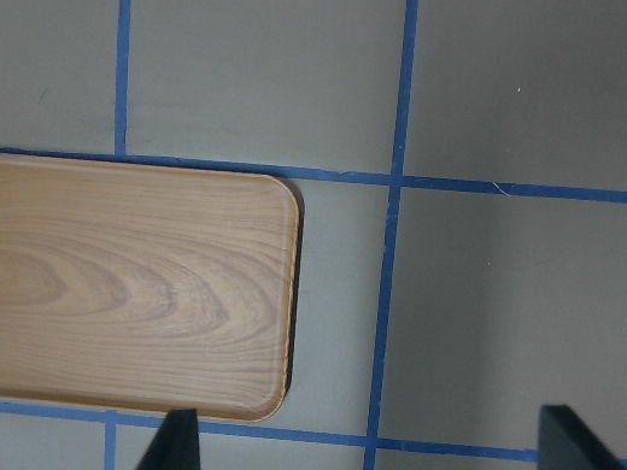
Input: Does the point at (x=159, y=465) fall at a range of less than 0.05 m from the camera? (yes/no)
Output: No
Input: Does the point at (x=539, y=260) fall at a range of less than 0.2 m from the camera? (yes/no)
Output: No
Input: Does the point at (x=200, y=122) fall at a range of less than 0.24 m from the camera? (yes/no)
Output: No
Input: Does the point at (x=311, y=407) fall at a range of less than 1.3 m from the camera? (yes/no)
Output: Yes
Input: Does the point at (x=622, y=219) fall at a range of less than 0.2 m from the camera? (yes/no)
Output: No
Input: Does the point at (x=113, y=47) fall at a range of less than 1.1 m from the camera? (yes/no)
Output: Yes
